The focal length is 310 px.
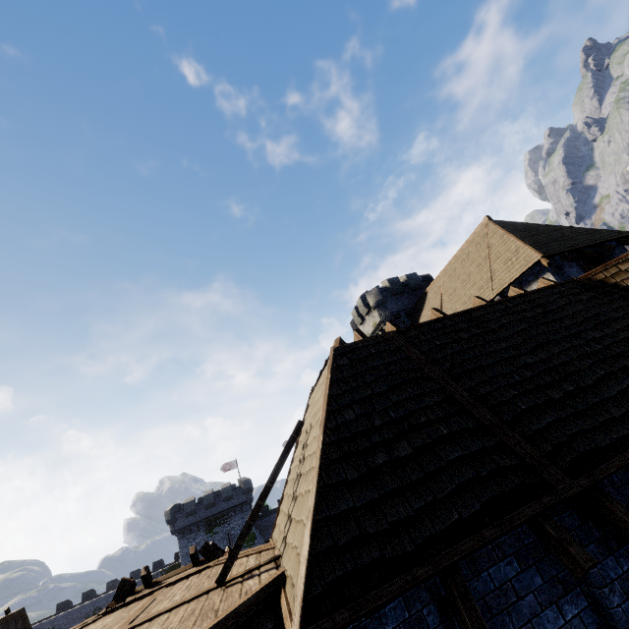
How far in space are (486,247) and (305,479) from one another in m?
19.8

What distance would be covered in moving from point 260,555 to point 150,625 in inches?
93.8

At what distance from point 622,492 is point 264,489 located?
556 centimetres

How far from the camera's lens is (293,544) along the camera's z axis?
4.32 meters

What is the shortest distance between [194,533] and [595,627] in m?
51.3

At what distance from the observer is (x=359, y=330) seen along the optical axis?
717 cm

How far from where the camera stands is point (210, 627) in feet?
11.3

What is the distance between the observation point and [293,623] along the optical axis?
2830 mm

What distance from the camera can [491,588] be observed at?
3.58 m

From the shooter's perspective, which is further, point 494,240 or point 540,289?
point 494,240

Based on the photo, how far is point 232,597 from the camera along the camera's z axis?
4562 millimetres

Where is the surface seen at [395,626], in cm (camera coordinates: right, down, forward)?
(81, 311, 313)

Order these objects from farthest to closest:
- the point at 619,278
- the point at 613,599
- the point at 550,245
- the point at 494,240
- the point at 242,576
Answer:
the point at 494,240 > the point at 550,245 > the point at 619,278 > the point at 242,576 > the point at 613,599

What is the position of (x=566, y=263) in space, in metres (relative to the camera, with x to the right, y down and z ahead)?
(12.16, -2.44, 15.17)

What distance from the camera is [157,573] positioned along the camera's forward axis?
42.3 metres

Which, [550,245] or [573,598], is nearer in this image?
[573,598]

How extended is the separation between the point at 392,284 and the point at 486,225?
1125 centimetres

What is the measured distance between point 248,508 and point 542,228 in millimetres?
48299

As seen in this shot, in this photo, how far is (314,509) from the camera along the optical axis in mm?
3646

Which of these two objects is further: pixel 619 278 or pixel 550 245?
pixel 550 245

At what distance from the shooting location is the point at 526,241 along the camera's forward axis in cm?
1670

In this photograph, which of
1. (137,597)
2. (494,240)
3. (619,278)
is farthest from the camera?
(494,240)

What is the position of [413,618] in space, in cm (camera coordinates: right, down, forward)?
(100, 308, 319)
